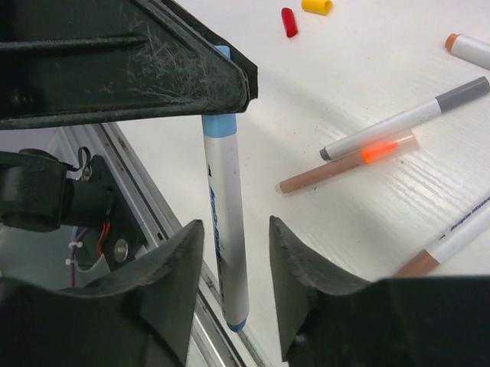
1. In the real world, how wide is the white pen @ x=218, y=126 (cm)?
1.2
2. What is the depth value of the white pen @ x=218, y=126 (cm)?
10.4
